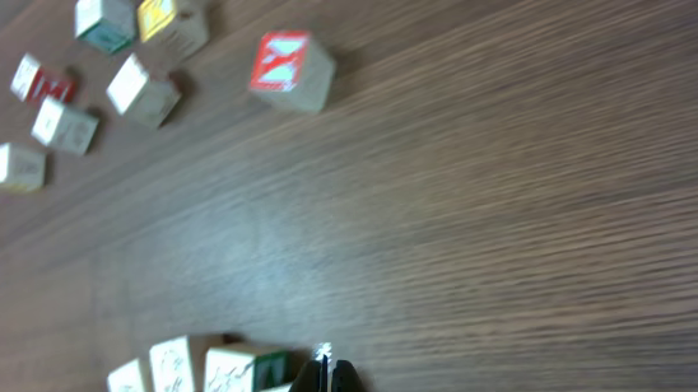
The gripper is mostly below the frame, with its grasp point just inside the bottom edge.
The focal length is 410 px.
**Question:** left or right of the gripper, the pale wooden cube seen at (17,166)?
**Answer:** I'm going with left.

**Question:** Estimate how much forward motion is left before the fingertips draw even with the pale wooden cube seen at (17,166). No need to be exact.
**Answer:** About 26 centimeters, forward only.

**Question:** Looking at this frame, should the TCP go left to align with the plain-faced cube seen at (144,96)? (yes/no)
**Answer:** yes

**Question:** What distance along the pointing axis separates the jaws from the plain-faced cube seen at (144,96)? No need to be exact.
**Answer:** Roughly 21 centimeters.

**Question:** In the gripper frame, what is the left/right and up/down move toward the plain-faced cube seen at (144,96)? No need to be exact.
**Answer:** Move the gripper 12 centimeters to the left and 4 centimeters up.

